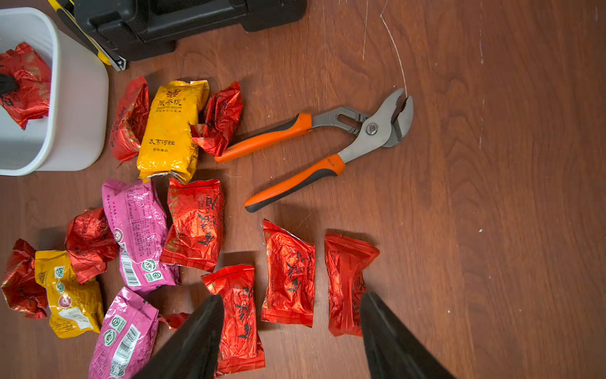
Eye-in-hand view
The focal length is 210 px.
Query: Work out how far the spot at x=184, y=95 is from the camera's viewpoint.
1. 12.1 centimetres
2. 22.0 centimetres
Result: 2.
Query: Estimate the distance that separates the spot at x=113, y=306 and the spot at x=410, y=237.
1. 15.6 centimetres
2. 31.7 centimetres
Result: 2.
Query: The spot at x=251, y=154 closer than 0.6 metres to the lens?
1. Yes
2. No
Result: 1.
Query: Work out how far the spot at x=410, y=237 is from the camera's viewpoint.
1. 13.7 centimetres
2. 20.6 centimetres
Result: 2.
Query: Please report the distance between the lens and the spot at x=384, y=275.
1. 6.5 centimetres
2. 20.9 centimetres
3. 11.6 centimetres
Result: 2.
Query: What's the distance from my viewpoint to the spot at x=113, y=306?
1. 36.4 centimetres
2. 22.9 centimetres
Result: 2.
